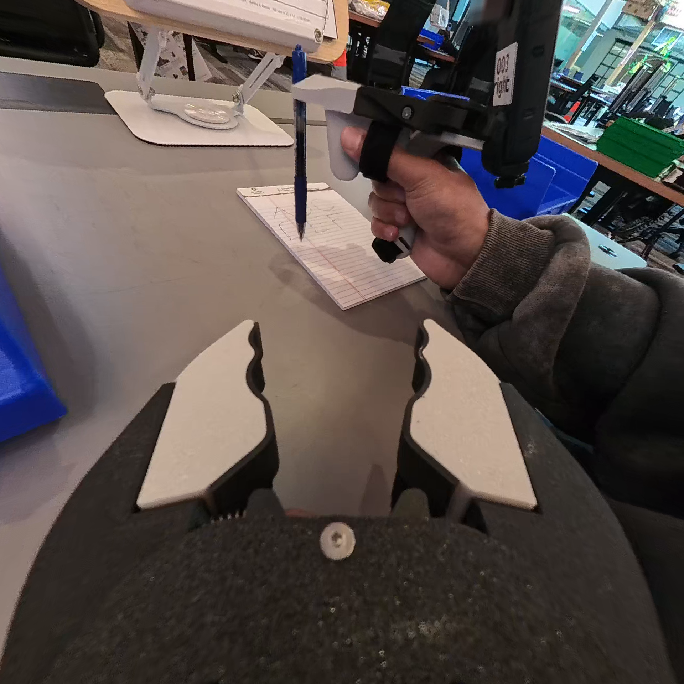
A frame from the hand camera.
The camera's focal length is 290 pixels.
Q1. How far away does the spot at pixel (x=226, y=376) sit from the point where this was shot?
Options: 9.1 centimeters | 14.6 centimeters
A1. 9.1 centimeters

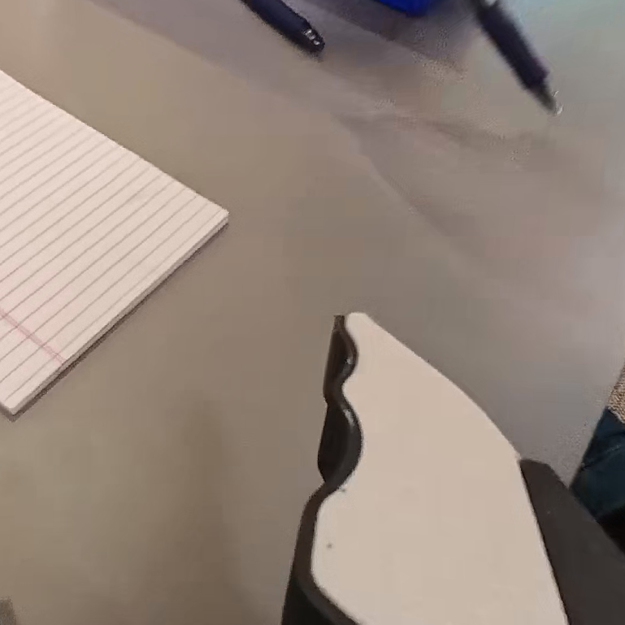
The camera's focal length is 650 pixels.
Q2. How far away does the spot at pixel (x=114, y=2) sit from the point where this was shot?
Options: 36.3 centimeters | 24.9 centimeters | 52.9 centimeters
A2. 36.3 centimeters

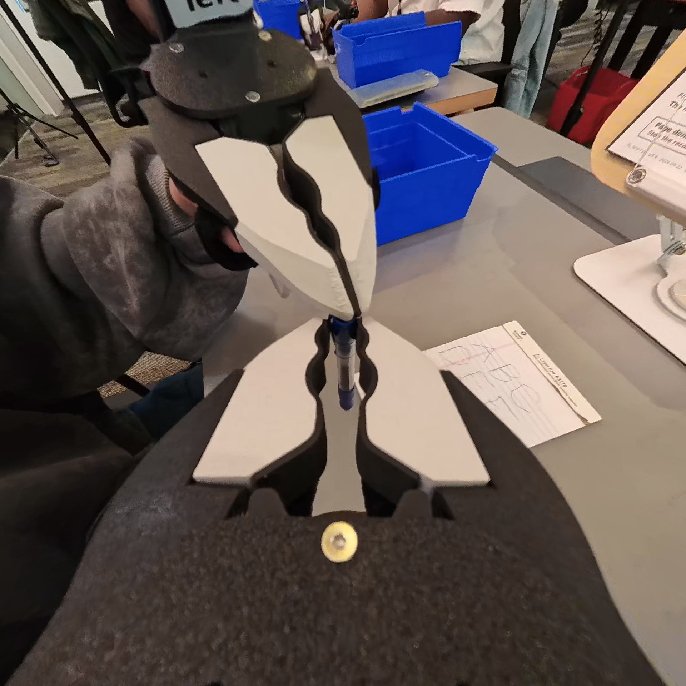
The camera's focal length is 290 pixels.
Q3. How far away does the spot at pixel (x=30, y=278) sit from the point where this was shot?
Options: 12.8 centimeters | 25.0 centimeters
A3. 25.0 centimeters

